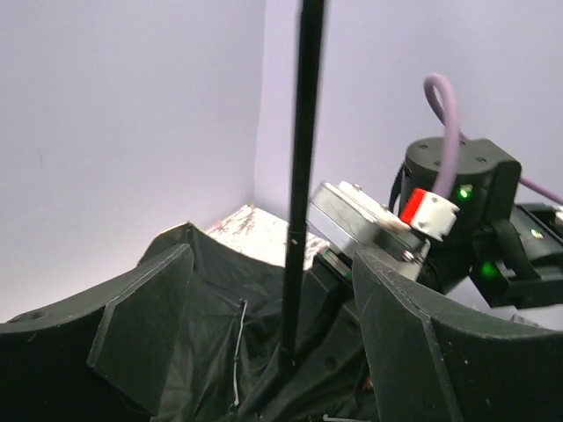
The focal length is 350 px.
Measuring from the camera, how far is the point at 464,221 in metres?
0.22

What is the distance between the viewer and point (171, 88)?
64.9cm

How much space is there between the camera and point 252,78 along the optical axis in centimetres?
84.0

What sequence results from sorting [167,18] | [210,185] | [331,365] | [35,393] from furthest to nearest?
[210,185]
[167,18]
[331,365]
[35,393]

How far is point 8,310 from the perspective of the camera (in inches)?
21.72

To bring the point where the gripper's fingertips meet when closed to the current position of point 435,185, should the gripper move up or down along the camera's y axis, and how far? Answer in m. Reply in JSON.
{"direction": "up", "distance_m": 0.037}

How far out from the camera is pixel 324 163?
0.88m

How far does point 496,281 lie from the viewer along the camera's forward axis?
0.25m

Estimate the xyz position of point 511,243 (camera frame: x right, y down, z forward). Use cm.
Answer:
(15.8, 1.9, 23.6)

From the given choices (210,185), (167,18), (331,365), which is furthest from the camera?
(210,185)

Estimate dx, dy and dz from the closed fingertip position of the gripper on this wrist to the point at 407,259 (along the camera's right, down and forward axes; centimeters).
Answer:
(6.4, 0.2, 1.1)

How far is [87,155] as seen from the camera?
55.9cm

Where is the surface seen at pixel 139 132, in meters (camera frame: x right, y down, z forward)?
(-0.264, -0.152, 0.627)

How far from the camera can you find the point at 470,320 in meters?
0.07

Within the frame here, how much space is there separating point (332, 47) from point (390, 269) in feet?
2.38

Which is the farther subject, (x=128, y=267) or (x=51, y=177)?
(x=128, y=267)

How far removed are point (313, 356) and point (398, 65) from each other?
637mm

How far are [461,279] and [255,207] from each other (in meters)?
0.81

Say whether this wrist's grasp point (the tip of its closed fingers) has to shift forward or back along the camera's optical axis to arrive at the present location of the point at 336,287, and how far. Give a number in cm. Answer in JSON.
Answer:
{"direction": "forward", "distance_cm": 5.7}

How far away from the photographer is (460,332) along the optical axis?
0.205 feet

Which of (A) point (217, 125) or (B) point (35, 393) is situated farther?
(A) point (217, 125)

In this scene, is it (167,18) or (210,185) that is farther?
(210,185)

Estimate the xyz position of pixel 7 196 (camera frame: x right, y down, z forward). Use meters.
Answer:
(-0.391, -0.026, 0.482)

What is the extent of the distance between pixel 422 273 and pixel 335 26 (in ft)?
2.08

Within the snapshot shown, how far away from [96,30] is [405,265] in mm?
552

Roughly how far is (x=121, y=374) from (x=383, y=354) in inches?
2.92

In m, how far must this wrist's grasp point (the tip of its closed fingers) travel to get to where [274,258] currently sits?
0.72
